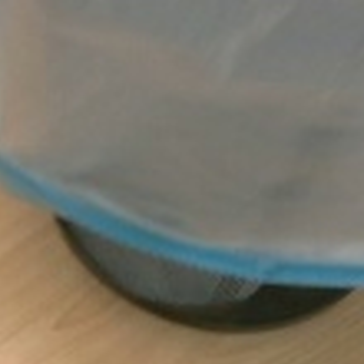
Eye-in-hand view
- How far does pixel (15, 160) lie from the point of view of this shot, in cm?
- 24.5 centimetres.
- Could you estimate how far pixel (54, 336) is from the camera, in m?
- 0.344 metres.
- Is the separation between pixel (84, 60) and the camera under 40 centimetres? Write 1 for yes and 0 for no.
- 1
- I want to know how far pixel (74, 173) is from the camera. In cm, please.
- 23.8 centimetres.
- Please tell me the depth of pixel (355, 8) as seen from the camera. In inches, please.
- 5.7 inches.
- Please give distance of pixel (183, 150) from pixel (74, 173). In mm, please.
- 50 millimetres.
